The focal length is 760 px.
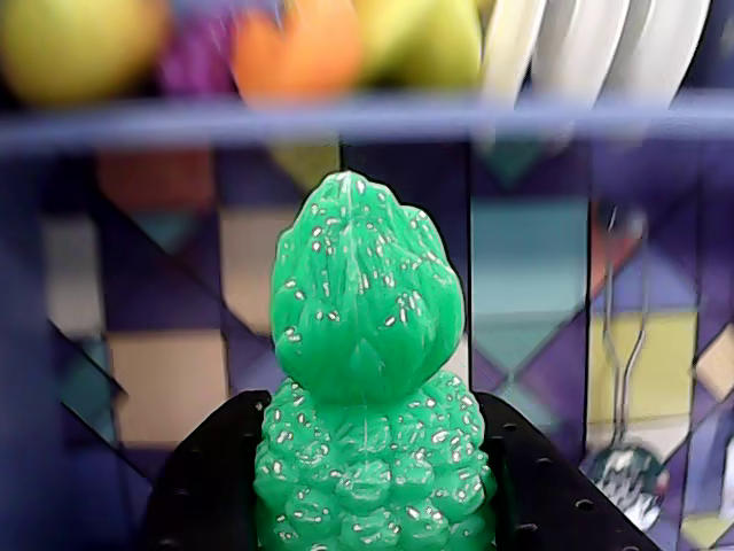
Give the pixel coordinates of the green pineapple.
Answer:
(364, 379)

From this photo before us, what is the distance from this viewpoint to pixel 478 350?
35.1 centimetres
